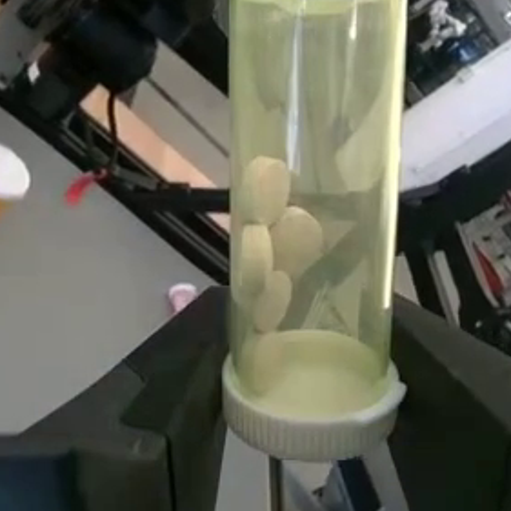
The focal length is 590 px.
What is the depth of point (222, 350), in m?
0.09
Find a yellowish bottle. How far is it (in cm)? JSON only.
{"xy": [311, 206], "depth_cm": 7.6}
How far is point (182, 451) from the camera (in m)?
0.07
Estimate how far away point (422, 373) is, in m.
0.08
